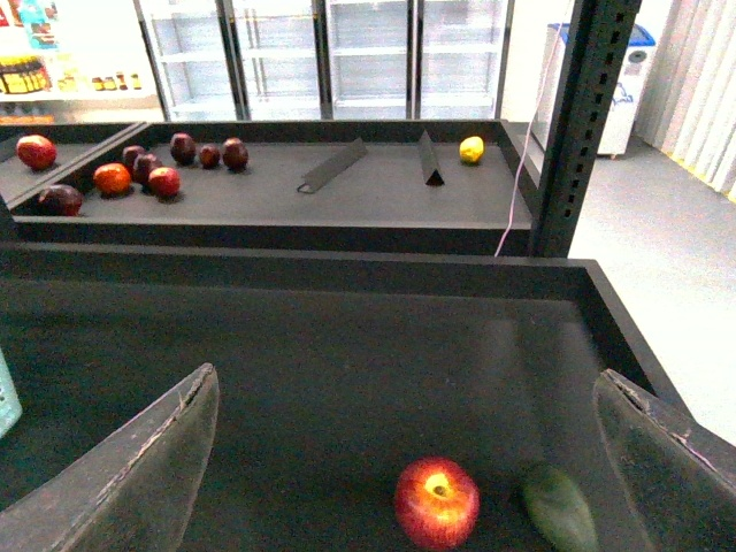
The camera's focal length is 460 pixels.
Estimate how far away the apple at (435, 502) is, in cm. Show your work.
Physical size ≈ 7.7 cm
Edges: (396, 493), (477, 513)
Size in pixels = √((477 − 396)² + (513 − 493)²) = 83 px
Distance from the camera = focal length × physical size / size in pixels = 460 × 7.7 / 83 = 42.7 cm
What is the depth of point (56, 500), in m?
0.064
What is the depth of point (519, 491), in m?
0.490
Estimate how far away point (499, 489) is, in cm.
49.3
